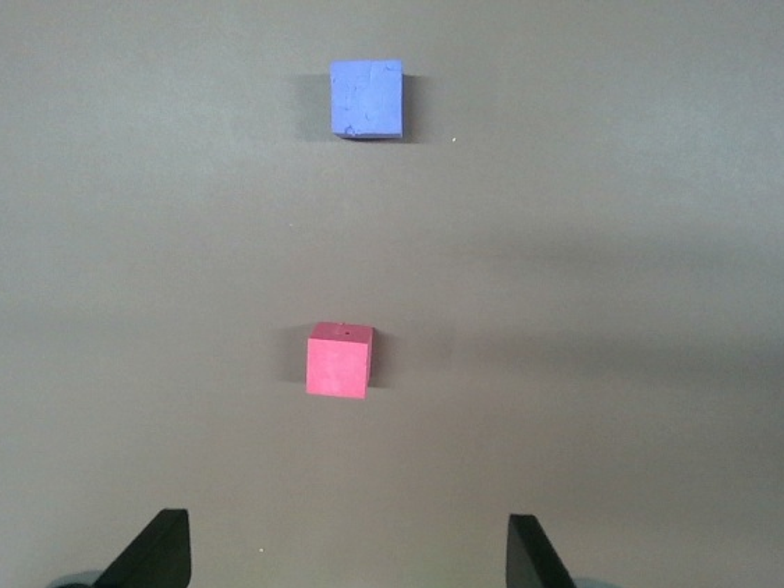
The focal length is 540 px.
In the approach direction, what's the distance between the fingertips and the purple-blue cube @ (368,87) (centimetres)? 32.0 centimetres
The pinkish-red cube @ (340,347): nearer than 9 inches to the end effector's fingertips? no
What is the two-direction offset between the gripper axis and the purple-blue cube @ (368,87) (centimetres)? 0.3 centimetres to the left / 25.2 centimetres up
